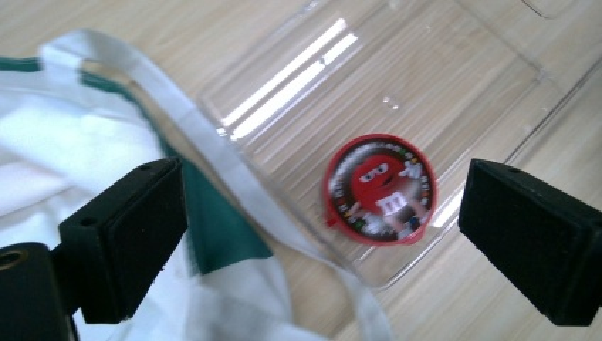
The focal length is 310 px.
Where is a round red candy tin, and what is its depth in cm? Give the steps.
Pixel: (379, 189)
Edge pixels: (329, 165), (430, 216)
Size in pixels = sqrt((430 - 329)^2 + (216 - 165)^2) = 113 px
Actual size: about 6.3 cm
Distance = focal length * actual size / size in pixels = 310 * 6.3 / 113 = 17.3 cm
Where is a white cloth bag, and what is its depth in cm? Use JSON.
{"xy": [63, 135], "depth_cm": 20.9}
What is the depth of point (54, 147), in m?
0.209
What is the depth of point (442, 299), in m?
0.239
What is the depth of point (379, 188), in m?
0.170
